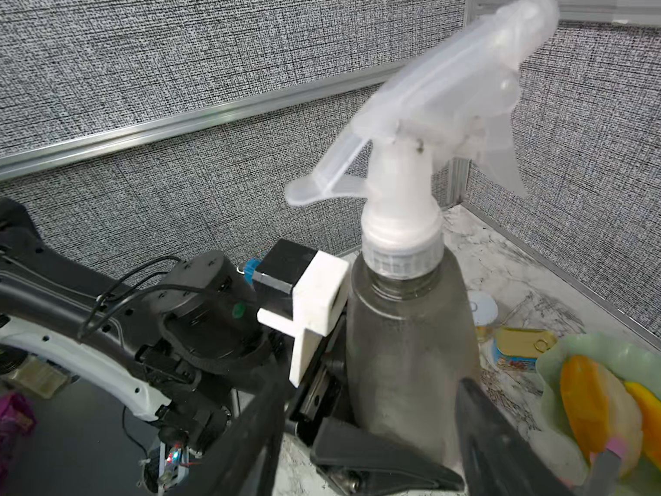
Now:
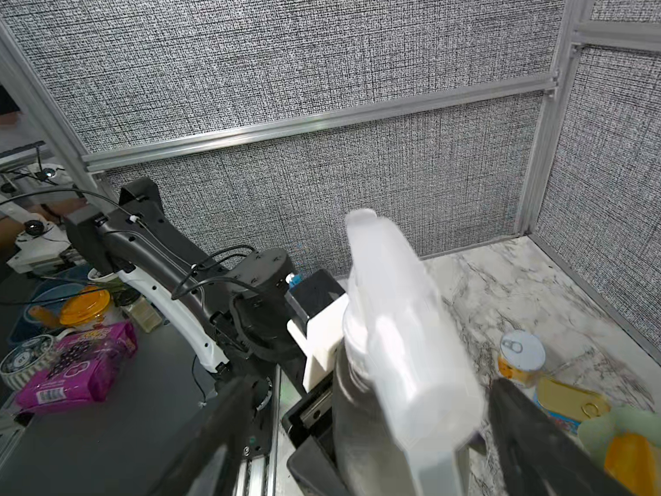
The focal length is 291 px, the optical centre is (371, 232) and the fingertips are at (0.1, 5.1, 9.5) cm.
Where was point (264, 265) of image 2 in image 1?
[197, 272]
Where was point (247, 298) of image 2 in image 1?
[181, 315]
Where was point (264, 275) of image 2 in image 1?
[200, 283]
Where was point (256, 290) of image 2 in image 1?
[200, 295]
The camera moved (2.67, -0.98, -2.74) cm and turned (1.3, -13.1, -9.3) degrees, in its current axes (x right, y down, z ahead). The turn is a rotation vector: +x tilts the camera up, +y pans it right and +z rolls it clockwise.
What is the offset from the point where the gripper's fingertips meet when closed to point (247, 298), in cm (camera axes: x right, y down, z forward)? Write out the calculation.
In image 1: (181, 315)
Lens distortion: small
Corrected for the turn = (181, 315) rotated by (-1.3, 13.1, 9.3) degrees = (254, 289)
Disparity in y = 289 - 298 = -9 px, too small to triangulate
Depth by eye ~ 25.5 cm
Right of the camera ~ -10.9 cm
Down from the camera ~ 5.3 cm
Offset = (right, down, depth) - fingertips = (-10.9, 5.3, 25.5) - (0.1, 5.1, 9.5) = (-11.0, 0.2, 16.0) cm
Between the fingers? no
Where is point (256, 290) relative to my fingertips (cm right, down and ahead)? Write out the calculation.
In image 1: (200, 295)
Lens distortion: small, but non-square pixels can throw off triangulation
Depth by eye ~ 24.7 cm
Right of the camera ~ -9.8 cm
Down from the camera ~ 4.6 cm
Offset = (right, down, depth) - fingertips = (-9.8, 4.6, 24.7) - (0.1, 5.1, 9.5) = (-9.9, -0.5, 15.2) cm
Between the fingers? no
